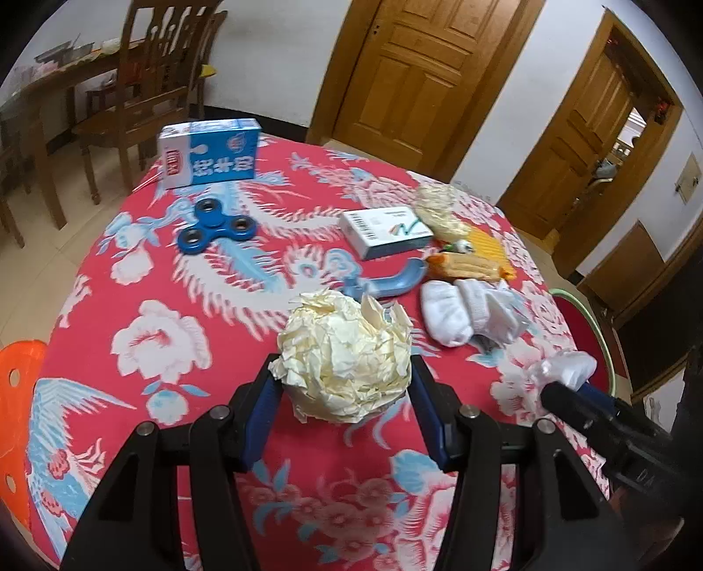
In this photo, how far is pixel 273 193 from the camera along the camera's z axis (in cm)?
27.2

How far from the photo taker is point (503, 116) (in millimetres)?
1148

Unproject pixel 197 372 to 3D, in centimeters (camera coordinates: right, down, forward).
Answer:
(-9.4, 5.0, 14.4)

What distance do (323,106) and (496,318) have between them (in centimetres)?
176.2

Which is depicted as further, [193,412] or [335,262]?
[335,262]

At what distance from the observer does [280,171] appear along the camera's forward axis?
306mm

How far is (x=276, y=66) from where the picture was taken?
124.8 centimetres

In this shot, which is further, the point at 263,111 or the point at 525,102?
the point at 263,111

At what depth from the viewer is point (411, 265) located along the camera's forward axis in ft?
0.755

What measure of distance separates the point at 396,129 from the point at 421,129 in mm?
178

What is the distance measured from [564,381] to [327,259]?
0.206m

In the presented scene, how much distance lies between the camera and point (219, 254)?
202mm

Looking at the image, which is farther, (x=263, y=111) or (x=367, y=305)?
(x=263, y=111)

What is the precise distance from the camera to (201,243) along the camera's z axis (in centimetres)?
19.3

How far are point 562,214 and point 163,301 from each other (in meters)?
2.739

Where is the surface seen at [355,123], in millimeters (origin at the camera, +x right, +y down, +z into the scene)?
(51, -1209, 1689)

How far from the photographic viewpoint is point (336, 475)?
0.131 meters

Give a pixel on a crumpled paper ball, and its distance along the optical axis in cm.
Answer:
(344, 355), 9.2 cm
